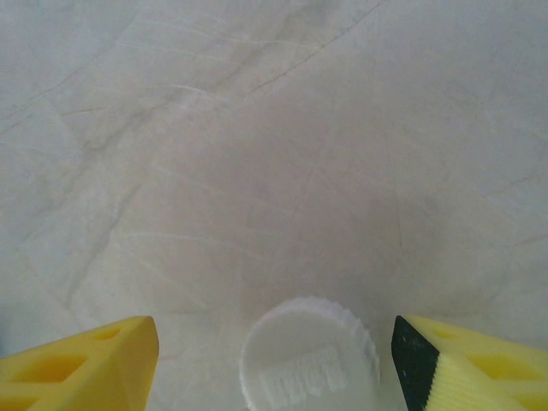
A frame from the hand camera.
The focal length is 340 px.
For the spot at <195, 209> and the spot at <20, 240>, whose distance to the camera is larger?
spot at <20, 240>
For the spot at <349, 44> and the spot at <42, 217>, whose distance to the camera is larger?
spot at <42, 217>
If I'm looking through this camera, how far away is the spot at <323, 46> (cm)? Number only.
11.8
